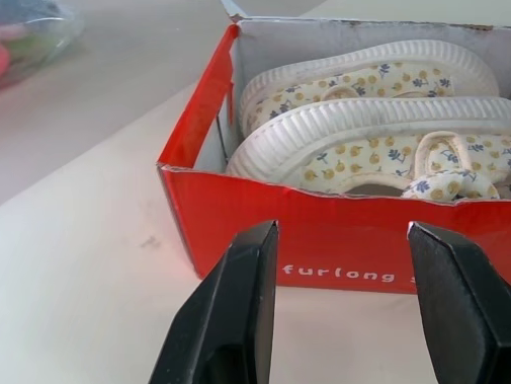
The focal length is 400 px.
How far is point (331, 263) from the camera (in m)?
0.177
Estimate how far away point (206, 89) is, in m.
0.199
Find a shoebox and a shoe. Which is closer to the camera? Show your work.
Shoebox: pixel (340, 242), depth: about 16.5 cm
Shoe: pixel (404, 68), depth: about 23.0 cm
Comparison: 16.5 < 23.0
Answer: shoebox
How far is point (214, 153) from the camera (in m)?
0.205
